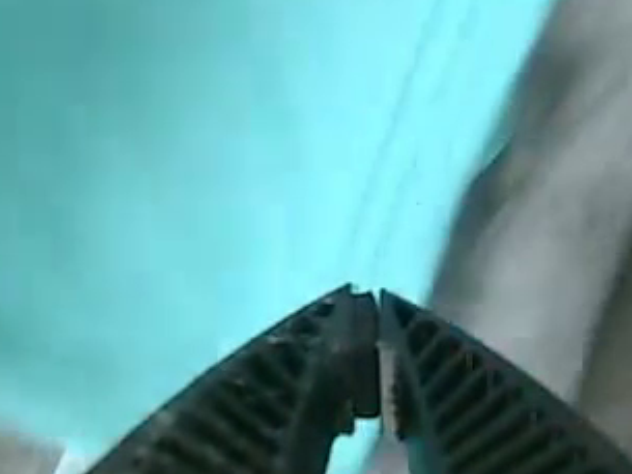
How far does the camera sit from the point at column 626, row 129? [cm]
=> Around 20.1 cm
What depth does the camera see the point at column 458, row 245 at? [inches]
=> Around 8.1 in
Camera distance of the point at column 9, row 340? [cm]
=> Around 20.6 cm
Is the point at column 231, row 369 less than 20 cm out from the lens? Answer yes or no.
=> Yes
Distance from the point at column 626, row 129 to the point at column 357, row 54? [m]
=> Around 0.062 m
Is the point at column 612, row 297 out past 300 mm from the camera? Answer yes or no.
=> No
